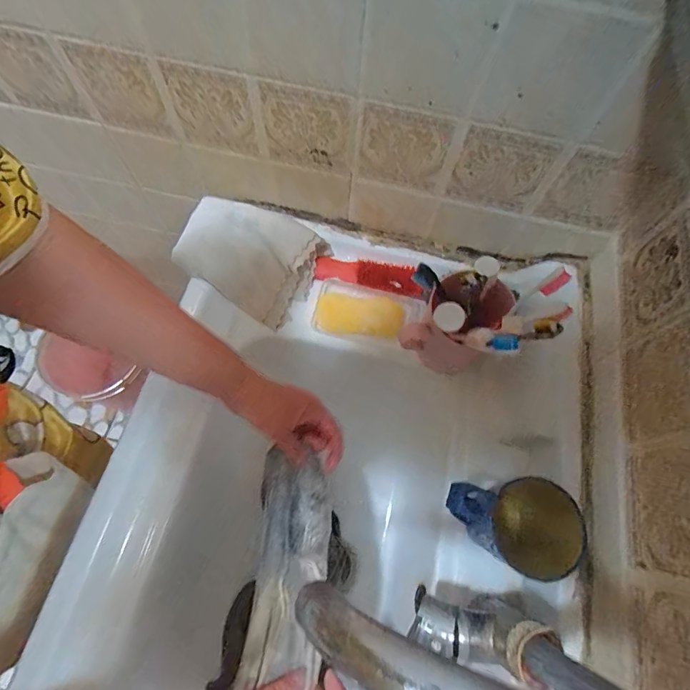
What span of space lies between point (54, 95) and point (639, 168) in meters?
0.617

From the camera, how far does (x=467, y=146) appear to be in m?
0.399

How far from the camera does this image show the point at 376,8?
0.312 meters

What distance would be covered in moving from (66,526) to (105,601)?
0.114 meters

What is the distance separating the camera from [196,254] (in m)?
0.507

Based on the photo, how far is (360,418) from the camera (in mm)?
557

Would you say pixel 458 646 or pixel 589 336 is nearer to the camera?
pixel 458 646

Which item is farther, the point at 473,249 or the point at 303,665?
the point at 473,249

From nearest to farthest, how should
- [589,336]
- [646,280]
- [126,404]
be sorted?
[646,280], [589,336], [126,404]

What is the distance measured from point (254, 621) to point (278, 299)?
343mm

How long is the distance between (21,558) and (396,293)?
509 millimetres

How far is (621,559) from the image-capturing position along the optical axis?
1.086 feet

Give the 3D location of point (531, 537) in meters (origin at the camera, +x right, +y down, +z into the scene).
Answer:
(0.169, 0.174, 0.369)

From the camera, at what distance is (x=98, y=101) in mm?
455

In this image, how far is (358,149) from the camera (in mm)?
434

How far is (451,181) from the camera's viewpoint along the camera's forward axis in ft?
1.464

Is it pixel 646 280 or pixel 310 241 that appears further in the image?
pixel 310 241

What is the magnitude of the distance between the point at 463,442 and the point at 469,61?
39.4cm

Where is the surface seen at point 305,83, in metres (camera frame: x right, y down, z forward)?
(-0.036, -0.241, 0.376)

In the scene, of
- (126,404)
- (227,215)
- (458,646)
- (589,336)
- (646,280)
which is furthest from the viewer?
(126,404)

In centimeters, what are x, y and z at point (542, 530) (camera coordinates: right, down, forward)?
(17.5, 16.4, 36.2)

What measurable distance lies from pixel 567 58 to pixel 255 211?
13.97 inches

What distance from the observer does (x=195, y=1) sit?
1.127 feet
